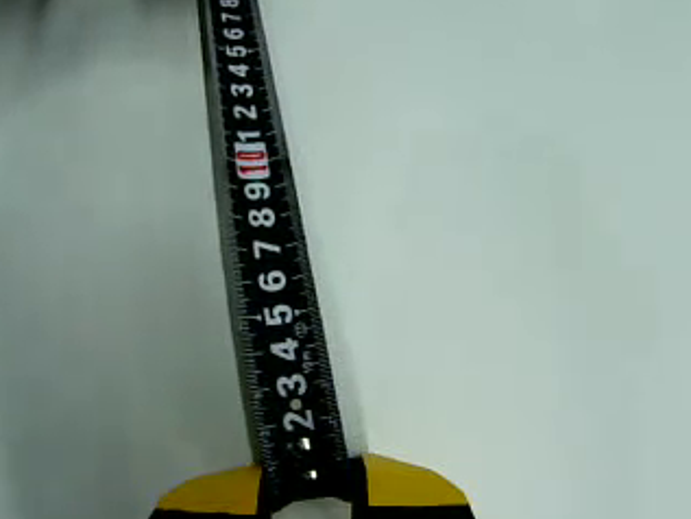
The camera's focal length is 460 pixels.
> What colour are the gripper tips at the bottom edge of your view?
They are yellow with black along the bottom.
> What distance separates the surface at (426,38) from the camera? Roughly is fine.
17 centimetres
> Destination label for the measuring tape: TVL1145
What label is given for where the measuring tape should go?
The measuring tape should go to TVL1145.
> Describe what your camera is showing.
A black measuring tape with white numbers and a red-marked 10 stretches away from my yellow-tipped gripper across a plain, pale surface.
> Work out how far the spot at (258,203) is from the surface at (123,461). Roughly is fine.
9 centimetres
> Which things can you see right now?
I can see a measuring tape, a pale flat surface and the tips of my gripper.
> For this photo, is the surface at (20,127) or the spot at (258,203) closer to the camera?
The spot at (258,203)
